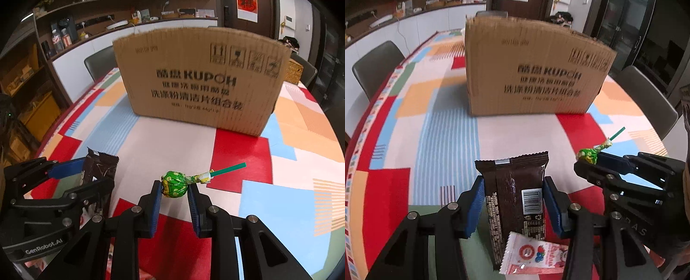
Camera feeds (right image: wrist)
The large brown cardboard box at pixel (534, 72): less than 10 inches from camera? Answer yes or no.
Yes
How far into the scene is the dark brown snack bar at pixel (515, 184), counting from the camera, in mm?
Roughly 116 millimeters
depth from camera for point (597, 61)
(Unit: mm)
Roughly 175 millimeters
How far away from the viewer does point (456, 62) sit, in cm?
Roughly 36.3 centimeters
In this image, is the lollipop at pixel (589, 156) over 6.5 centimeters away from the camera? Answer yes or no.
Yes
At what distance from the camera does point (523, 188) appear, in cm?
Roughly 11.6 centimeters
